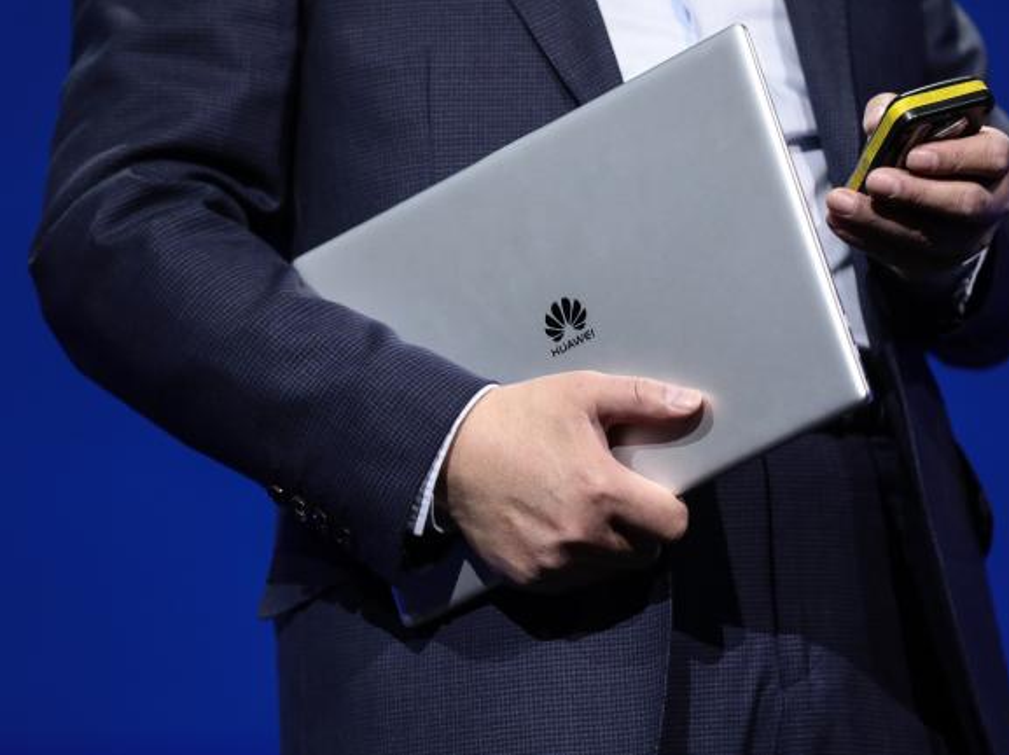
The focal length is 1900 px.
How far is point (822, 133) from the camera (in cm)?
134.7
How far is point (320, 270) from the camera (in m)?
1.199
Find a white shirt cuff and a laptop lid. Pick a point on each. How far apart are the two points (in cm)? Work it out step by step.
White shirt cuff: at (438, 469), depth ≈ 109.3 cm
Laptop lid: at (621, 268), depth ≈ 110.7 cm
Offset in the image plane ≈ 15.8 cm
Depth offset = 110.7 − 109.3 = 1.4 cm
Total distance = √(offset in the image plane² + depth offset²) = √(15.8² + 1.4²) = 15.9 cm
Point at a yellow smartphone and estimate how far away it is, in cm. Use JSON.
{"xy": [924, 123], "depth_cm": 114.3}
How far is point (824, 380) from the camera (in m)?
1.056
